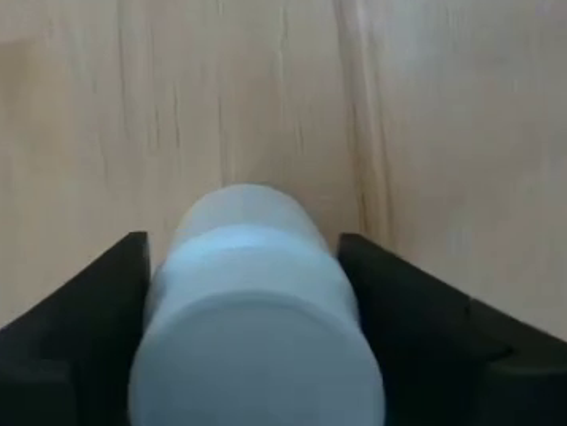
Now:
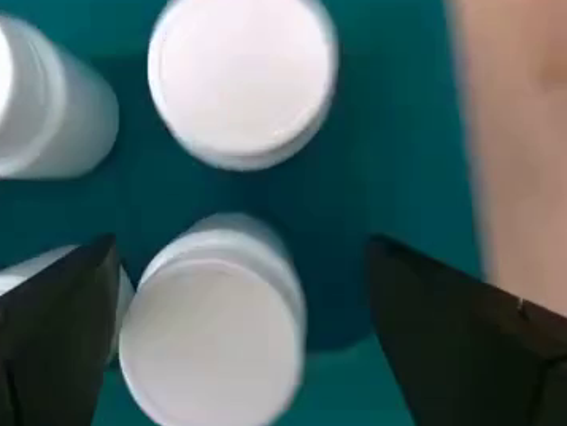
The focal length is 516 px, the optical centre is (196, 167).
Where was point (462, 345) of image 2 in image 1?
on the gripper
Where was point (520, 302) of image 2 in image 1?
on the gripper
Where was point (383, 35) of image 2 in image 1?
out of view
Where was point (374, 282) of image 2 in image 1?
on the gripper
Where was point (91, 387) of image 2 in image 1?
on the gripper
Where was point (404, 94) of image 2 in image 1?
out of view
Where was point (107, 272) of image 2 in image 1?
on the gripper
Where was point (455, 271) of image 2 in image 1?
on the gripper
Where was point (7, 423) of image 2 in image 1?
on the gripper
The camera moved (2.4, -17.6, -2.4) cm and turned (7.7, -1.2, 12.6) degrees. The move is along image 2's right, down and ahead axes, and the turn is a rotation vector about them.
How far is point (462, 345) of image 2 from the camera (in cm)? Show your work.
Match in image 1: it moves with the camera, so can't triangulate
Depth ≈ 7.2 cm
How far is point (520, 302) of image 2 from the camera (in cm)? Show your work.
Match in image 1: it moves with the camera, so can't triangulate
Depth ≈ 7.4 cm
